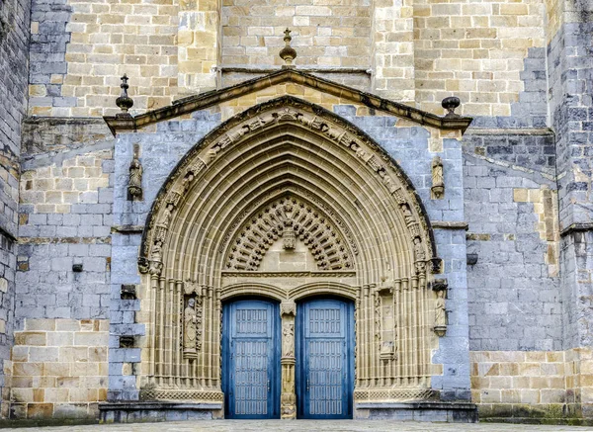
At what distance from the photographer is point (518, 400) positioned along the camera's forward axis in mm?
13906

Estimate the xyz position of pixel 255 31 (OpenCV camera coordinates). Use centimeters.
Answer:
(-71, -319, 1562)

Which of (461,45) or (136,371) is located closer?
(136,371)

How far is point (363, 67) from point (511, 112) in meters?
2.60

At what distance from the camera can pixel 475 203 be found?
47.5 ft

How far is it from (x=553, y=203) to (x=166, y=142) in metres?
6.22

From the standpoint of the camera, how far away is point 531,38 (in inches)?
607

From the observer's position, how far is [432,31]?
50.9 feet

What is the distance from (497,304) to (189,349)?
15.9ft

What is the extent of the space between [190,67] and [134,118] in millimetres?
1873

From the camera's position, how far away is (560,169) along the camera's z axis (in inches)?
570

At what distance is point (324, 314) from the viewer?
1415 centimetres

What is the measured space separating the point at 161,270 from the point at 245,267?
5.33ft

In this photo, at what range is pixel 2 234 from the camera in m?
13.4

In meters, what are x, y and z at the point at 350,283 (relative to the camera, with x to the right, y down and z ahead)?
(0.84, 1.04, 14.04)

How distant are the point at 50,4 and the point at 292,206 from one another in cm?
542

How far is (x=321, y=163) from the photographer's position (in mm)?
13930

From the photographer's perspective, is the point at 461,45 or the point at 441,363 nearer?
the point at 441,363

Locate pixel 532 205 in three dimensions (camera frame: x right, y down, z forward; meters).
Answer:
(3.78, -0.17, 14.51)

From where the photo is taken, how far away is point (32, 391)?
13.6 m
